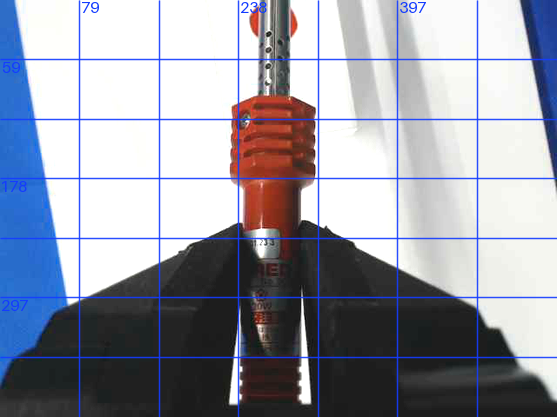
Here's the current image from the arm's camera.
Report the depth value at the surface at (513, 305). 25.1 centimetres
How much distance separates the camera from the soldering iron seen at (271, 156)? 15.0 centimetres
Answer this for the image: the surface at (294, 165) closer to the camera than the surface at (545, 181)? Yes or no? Yes
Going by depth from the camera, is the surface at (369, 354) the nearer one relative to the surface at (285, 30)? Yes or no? Yes
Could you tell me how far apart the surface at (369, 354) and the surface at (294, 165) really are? 8.3 centimetres
